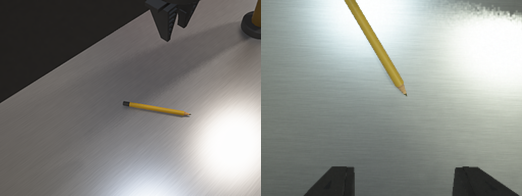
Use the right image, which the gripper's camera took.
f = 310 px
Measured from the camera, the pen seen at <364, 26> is 280 mm away.
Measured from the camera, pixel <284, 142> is 320 mm away.
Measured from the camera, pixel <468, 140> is 337 mm away.
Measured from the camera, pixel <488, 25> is 299 mm away.
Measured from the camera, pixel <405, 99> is 316 mm away.
